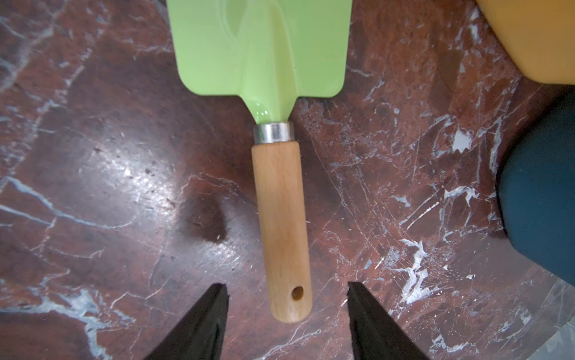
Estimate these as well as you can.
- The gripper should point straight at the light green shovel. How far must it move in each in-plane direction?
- 1.0 centimetres left and 9.5 centimetres up
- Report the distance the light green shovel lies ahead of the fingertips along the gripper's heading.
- about 3.4 centimetres
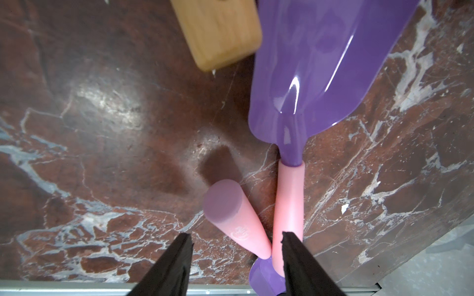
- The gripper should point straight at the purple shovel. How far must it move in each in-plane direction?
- 4.1 centimetres right and 9.4 centimetres up
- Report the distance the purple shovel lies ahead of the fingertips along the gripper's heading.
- about 2.3 centimetres
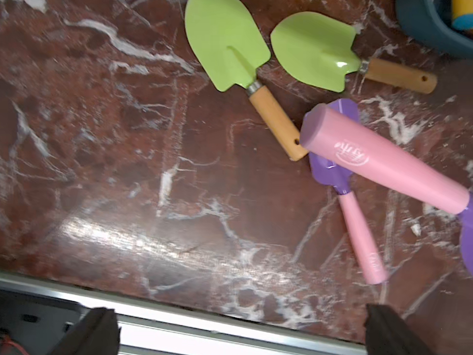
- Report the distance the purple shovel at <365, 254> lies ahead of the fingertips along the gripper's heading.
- about 21.4 centimetres
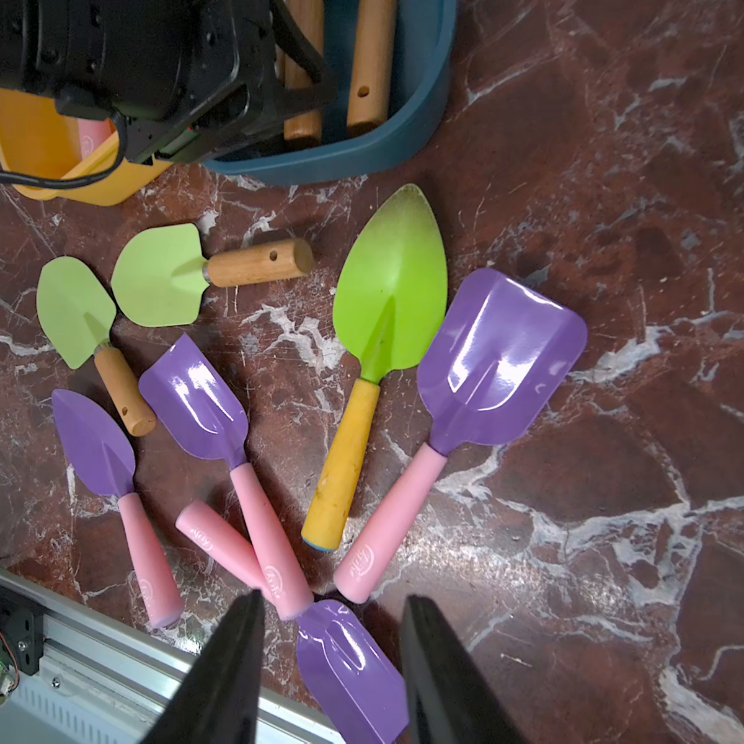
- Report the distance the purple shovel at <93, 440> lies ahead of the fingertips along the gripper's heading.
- about 24.7 centimetres
